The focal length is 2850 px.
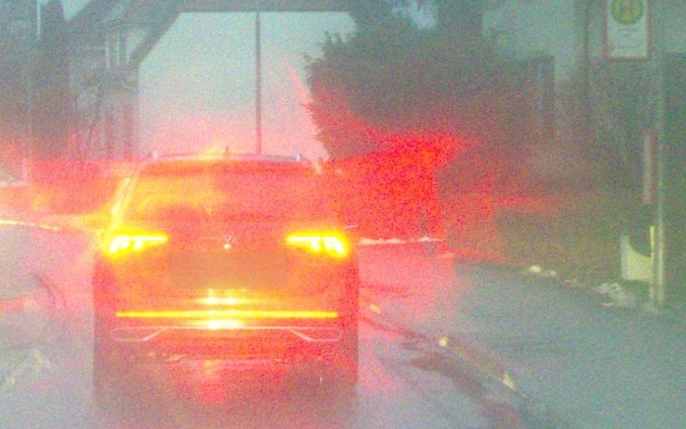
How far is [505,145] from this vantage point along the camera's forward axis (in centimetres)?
5268

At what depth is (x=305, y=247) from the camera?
1842cm

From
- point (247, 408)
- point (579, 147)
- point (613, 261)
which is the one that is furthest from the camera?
point (579, 147)

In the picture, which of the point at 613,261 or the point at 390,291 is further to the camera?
the point at 613,261

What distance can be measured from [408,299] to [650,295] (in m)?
11.2

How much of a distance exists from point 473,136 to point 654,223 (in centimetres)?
2349

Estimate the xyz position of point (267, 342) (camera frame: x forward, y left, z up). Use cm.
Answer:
(1833, 48, -82)

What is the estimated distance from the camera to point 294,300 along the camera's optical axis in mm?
18383

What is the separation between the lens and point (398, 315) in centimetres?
1843

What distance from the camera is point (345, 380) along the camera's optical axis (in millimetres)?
18452

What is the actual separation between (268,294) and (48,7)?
20.2 ft

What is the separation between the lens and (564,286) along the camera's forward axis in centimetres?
3488

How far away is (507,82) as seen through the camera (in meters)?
52.7

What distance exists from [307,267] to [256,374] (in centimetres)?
76

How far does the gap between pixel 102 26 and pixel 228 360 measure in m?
6.24

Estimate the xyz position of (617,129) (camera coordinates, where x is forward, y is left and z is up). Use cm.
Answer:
(5540, -535, 164)

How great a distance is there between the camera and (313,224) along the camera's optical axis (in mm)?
18454

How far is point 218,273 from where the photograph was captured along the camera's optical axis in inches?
727

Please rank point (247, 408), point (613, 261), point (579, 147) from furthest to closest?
point (579, 147) > point (613, 261) > point (247, 408)

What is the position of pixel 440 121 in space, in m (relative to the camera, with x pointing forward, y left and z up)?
(52.24, -1.79, 1.69)

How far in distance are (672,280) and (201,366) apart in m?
11.7

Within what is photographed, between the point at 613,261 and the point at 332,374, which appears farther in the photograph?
the point at 613,261
